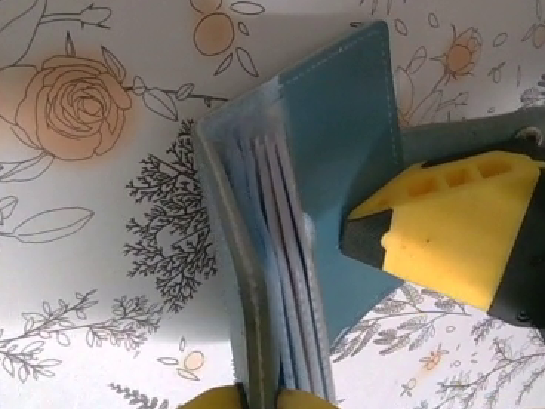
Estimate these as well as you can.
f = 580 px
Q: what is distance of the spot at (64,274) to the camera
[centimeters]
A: About 15.3 centimeters from the camera.
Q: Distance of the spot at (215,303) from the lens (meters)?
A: About 0.186 meters from the camera.
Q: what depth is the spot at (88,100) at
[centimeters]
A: That's 14.4 centimeters.
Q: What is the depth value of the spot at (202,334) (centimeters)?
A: The spot at (202,334) sits about 18.6 centimeters away.
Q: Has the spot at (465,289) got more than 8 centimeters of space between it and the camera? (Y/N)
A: Y
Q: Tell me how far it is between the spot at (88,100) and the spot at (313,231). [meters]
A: Close to 0.079 meters.
